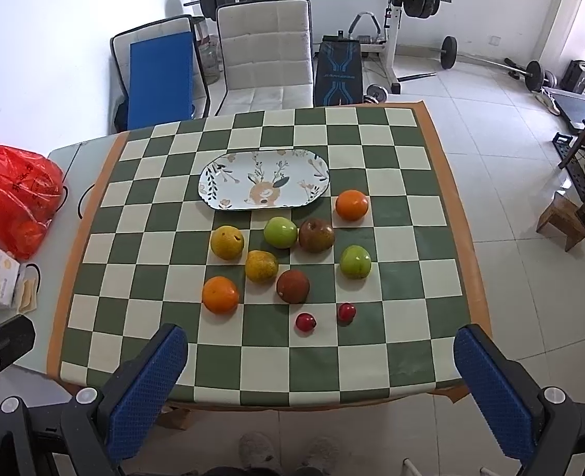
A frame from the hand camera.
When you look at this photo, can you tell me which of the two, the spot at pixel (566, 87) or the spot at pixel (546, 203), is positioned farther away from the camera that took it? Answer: The spot at pixel (566, 87), it's more distant.
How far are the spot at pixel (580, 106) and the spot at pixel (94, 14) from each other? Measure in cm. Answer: It comes to 355 centimeters.
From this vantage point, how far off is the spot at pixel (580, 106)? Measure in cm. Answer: About 181 centimeters.
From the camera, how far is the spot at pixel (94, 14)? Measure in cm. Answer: Maybe 90 centimeters.
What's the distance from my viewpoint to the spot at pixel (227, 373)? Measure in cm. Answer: About 48 centimeters.
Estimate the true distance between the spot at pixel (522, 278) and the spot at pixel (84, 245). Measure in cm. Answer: Just about 169 centimeters.
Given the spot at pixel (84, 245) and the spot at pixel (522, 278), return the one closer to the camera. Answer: The nearer one is the spot at pixel (84, 245).
